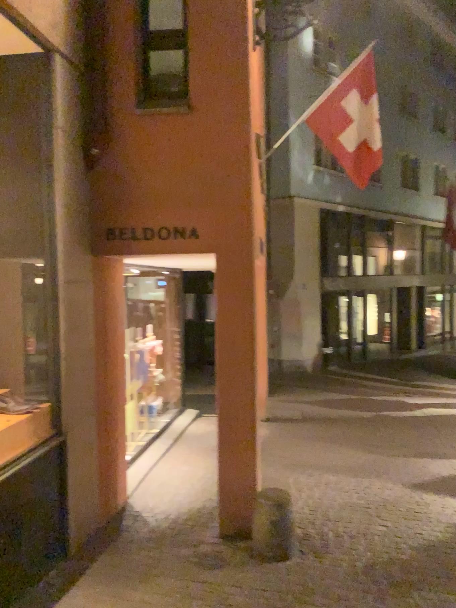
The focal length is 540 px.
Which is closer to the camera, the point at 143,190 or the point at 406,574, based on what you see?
the point at 406,574

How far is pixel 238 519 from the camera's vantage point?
406cm

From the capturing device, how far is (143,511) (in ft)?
14.5

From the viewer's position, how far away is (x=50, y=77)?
3.45m

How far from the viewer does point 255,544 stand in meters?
3.76

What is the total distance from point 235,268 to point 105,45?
6.15 feet

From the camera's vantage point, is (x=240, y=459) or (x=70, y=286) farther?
(x=240, y=459)

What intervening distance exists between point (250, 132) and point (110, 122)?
1044mm

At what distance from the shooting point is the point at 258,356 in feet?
13.1

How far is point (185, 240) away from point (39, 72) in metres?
1.48

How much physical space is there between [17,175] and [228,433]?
239 cm

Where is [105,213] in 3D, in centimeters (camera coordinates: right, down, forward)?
(-92, -68, 401)

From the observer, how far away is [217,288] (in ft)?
13.4

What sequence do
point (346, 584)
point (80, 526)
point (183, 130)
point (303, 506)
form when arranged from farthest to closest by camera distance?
point (303, 506) > point (183, 130) > point (80, 526) > point (346, 584)

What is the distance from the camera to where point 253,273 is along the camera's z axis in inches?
153

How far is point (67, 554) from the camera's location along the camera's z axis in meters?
3.50

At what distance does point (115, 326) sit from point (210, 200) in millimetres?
1229

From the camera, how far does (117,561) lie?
3580mm

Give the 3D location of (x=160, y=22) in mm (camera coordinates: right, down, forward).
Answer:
(-519, -2162, 4085)

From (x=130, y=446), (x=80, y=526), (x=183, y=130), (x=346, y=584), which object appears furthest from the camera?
(x=130, y=446)

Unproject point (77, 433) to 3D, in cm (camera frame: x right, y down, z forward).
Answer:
(-103, 89, 367)

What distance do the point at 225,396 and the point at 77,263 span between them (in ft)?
4.92

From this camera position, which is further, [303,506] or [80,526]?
[303,506]
